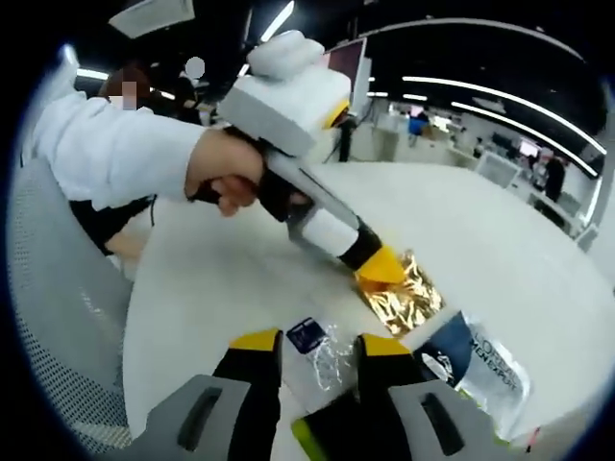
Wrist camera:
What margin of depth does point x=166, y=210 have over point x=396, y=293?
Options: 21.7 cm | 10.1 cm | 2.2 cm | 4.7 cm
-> 10.1 cm
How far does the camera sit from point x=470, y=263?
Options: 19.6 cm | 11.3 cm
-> 19.6 cm
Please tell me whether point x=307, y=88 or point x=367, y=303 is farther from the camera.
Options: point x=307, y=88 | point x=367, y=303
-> point x=367, y=303
